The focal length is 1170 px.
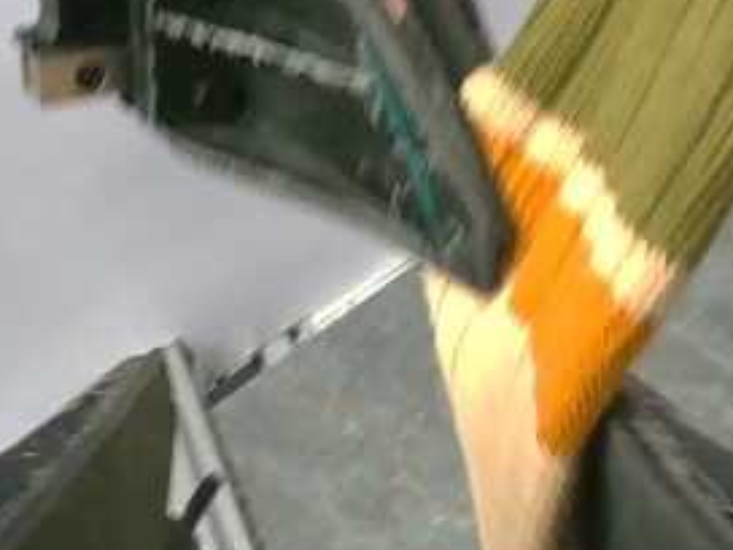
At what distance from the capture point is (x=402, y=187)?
17.9 centimetres

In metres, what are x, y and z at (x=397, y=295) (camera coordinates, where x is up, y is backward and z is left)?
(-0.013, -0.752, -0.020)

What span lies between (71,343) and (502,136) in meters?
0.685

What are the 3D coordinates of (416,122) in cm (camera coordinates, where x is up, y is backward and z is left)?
(2.2, -17.1, -0.7)

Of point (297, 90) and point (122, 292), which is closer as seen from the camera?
point (297, 90)

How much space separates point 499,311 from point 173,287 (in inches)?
26.43

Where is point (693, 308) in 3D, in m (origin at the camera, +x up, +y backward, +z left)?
(-0.018, -0.622, -0.175)

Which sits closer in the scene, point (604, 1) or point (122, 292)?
point (604, 1)

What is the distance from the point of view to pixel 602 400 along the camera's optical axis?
0.424 feet

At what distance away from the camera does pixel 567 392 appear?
0.447 feet

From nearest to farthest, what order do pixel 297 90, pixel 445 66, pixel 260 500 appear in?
pixel 445 66
pixel 297 90
pixel 260 500

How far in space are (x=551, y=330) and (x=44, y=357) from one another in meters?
0.710

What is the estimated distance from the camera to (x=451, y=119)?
0.168m

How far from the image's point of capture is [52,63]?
208 millimetres

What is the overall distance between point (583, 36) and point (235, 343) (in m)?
0.682

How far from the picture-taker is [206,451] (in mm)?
725

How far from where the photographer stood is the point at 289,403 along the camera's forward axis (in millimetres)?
731

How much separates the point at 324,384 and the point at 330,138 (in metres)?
0.544

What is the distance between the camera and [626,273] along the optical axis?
0.437 feet

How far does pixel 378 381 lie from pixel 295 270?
0.530 ft

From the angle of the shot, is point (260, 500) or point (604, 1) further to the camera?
point (260, 500)

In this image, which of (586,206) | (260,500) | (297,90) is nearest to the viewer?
(586,206)

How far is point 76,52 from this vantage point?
8.28 inches
